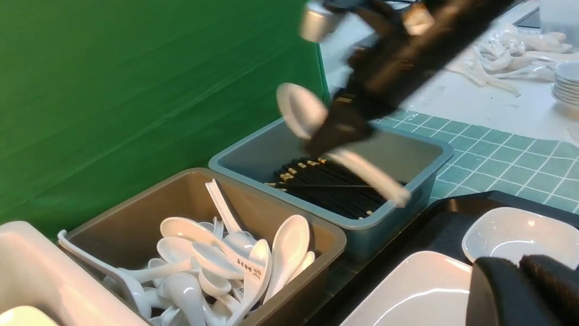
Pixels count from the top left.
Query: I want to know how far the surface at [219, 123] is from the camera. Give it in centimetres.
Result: 78.0 cm.
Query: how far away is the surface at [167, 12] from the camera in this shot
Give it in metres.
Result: 0.670 m.
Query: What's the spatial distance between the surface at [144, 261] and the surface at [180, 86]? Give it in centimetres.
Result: 24.9 cm.
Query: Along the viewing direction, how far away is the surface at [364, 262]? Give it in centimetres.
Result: 65.1 cm.
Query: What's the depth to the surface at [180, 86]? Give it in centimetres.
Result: 71.4 cm.
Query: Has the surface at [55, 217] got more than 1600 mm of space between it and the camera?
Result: No.
